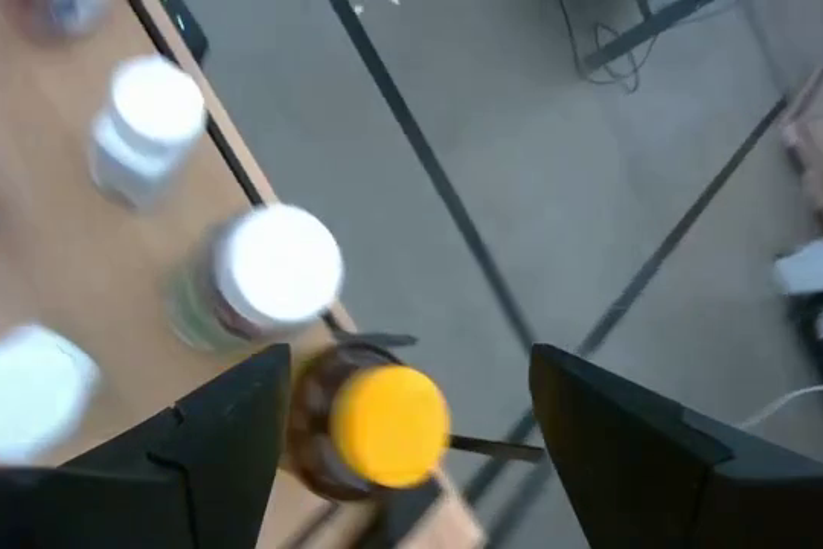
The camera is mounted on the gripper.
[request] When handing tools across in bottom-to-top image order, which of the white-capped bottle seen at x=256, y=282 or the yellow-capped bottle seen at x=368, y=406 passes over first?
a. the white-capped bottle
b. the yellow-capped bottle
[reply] b.
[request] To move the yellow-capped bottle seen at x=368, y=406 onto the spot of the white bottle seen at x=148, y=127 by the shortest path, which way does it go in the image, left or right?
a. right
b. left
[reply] b.
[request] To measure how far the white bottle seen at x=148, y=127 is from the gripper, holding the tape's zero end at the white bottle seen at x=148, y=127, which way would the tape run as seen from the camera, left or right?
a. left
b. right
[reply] b.
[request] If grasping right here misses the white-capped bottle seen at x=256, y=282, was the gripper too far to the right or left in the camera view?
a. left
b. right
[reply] b.
